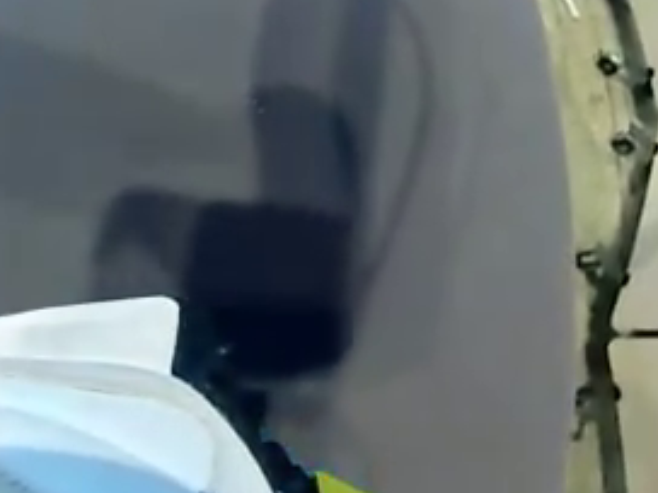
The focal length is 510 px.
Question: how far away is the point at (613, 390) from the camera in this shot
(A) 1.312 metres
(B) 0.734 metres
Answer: A

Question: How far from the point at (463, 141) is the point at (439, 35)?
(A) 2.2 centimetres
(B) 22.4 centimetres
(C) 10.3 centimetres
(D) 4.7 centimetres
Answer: C

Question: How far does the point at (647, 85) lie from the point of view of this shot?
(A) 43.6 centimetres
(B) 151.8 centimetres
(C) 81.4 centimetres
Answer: B

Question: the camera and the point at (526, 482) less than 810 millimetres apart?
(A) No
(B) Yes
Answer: B

